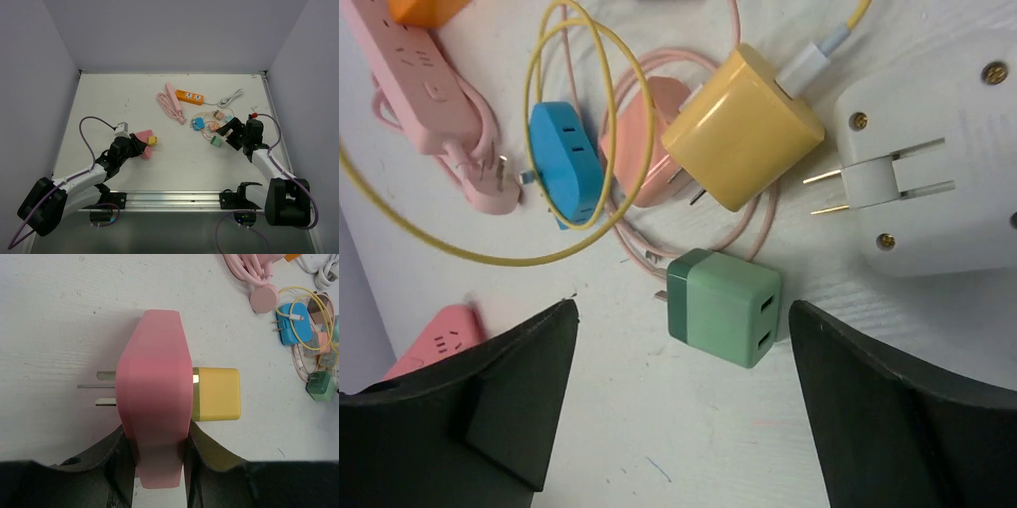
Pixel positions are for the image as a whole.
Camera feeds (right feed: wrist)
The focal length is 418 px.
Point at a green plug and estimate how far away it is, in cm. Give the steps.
Pixel: (725, 307)
Edges: (666, 287), (777, 325)
Size in the image = sqrt((777 - 666)^2 + (325 - 287)^2) = 117 px
True size ≈ 5.1 cm
Depth = focal length * true size / size in the image = 418 * 5.1 / 117 = 18.2 cm
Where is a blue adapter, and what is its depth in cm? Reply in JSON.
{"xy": [565, 158], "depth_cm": 21.9}
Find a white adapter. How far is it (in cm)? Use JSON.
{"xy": [932, 180], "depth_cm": 12.2}
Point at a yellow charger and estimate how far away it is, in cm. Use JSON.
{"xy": [742, 127], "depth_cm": 13.9}
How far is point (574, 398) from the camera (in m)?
0.33
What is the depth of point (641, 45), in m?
0.20
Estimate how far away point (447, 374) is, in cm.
8.2
